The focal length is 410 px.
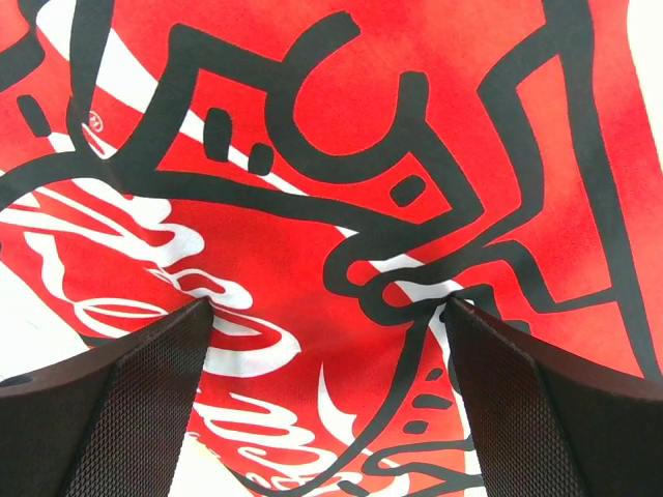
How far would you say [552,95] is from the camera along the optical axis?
0.354 ft

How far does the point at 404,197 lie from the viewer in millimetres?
120

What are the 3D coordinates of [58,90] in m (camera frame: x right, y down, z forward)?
(-0.073, -0.044, 0.108)

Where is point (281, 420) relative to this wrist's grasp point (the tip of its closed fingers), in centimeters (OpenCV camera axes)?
(-2.0, 5.1, 2.1)

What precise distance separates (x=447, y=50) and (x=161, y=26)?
69mm

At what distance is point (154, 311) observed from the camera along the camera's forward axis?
14.3cm

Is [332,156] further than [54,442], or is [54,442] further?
[332,156]

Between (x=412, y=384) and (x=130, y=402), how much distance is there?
106mm

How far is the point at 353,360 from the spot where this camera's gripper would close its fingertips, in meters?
0.024

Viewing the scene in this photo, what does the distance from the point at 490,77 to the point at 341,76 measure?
0.127ft

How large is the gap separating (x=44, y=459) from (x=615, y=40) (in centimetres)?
14.9

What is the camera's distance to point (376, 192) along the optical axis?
0.119 meters

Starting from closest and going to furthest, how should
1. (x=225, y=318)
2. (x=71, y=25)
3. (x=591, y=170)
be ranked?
1. (x=71, y=25)
2. (x=591, y=170)
3. (x=225, y=318)

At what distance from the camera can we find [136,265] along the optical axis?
133mm

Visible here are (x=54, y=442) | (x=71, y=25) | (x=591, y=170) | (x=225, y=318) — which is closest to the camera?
(x=54, y=442)

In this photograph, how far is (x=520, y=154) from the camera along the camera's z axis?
115mm

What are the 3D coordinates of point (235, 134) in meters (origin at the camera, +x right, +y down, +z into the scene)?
(-0.026, -0.032, 0.110)

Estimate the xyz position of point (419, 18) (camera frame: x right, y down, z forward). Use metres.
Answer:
(0.021, -0.056, 0.096)

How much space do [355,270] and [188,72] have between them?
2.91 inches

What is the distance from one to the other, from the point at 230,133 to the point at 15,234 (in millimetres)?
82

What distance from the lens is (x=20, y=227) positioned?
0.129m

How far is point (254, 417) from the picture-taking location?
169 millimetres

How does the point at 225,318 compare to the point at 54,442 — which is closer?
the point at 54,442

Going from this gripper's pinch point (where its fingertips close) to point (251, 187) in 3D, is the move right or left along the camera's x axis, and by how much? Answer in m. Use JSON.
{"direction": "left", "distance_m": 0.022}

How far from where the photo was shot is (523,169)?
4.63 inches

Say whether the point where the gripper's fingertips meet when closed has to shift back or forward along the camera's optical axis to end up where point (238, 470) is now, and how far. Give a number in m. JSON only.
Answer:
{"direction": "forward", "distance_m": 0.042}

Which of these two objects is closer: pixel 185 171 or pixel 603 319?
pixel 185 171
